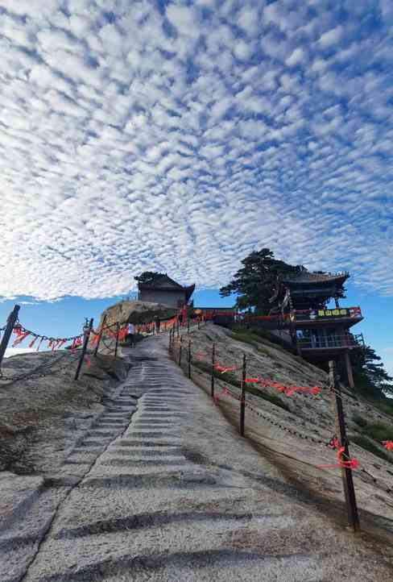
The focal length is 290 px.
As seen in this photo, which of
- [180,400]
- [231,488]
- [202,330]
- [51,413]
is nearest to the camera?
[231,488]

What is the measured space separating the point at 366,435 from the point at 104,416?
11.0 meters

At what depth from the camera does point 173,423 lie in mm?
5711

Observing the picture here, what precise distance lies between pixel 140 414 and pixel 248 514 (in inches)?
148

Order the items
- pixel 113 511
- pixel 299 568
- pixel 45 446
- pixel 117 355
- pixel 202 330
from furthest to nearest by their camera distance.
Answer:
pixel 202 330 → pixel 117 355 → pixel 45 446 → pixel 113 511 → pixel 299 568

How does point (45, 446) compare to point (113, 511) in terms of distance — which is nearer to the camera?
point (113, 511)

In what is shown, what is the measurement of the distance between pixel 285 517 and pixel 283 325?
89.1ft

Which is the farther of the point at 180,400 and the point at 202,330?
the point at 202,330

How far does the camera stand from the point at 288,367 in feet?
58.5

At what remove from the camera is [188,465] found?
391 centimetres

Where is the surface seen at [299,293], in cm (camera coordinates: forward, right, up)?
(3222, 1142, -31)

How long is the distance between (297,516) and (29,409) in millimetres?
4658

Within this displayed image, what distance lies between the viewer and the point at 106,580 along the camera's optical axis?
1.98 m

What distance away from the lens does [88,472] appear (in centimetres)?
348

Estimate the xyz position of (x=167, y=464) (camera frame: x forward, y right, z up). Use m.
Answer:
(3.89, -0.38, -2.31)

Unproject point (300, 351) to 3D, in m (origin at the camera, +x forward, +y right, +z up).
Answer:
(27.47, 9.81, -5.72)

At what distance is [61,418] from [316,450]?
17.9ft

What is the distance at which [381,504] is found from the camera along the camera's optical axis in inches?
171

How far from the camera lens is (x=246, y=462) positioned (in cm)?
441

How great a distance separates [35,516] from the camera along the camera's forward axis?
8.41 ft

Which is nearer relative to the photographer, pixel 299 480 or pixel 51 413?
pixel 299 480

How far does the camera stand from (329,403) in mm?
13695

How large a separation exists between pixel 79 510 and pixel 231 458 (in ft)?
7.97
